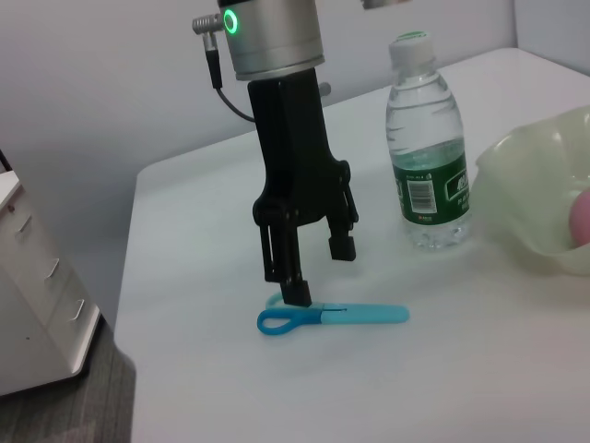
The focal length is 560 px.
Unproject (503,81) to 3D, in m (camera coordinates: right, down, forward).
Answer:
(0.271, -0.189, 0.752)

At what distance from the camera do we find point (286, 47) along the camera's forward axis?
345 millimetres

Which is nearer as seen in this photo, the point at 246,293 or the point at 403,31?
the point at 246,293

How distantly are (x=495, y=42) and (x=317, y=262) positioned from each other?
0.535 m

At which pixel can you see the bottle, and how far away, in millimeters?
[425, 166], 443 millimeters

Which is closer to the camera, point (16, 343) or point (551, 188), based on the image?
point (551, 188)

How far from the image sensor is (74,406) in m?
1.538

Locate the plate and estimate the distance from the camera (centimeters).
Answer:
(539, 199), 49.2 centimeters

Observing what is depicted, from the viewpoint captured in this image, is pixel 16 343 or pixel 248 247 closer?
pixel 248 247

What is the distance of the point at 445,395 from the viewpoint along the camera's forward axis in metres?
0.360

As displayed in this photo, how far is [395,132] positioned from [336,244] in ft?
0.329

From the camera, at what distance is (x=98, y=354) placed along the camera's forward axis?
5.543ft

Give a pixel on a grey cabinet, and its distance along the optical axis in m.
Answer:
[36, 296], 1.526 m

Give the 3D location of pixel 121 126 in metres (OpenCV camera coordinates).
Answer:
(-0.257, -0.137, 0.803)

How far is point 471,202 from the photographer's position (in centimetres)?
44.4

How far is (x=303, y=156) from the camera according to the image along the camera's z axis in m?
0.383

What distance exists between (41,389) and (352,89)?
4.361 feet

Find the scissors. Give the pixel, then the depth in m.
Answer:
[331, 317], 0.441 m

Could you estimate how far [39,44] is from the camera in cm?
72.6

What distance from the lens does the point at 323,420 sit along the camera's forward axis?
368 millimetres

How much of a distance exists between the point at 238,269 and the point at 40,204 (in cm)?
43.9
